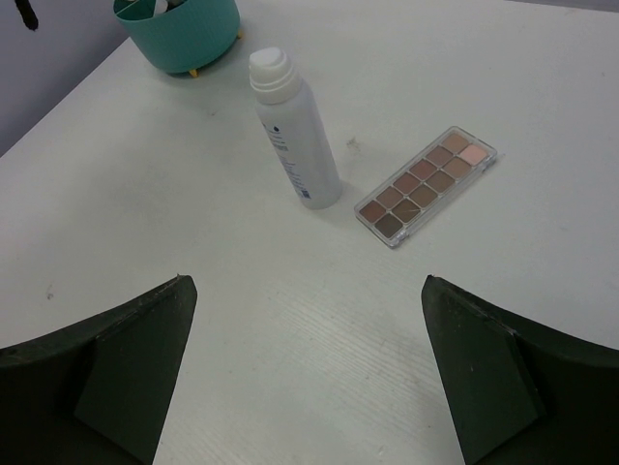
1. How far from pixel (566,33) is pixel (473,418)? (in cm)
44.4 cm.
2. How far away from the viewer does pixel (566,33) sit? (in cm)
38.9 cm.
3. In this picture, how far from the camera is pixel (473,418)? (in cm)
10.2 cm.
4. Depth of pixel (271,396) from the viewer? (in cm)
29.0 cm.
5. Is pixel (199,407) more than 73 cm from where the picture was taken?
No.
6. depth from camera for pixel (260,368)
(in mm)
303 mm.
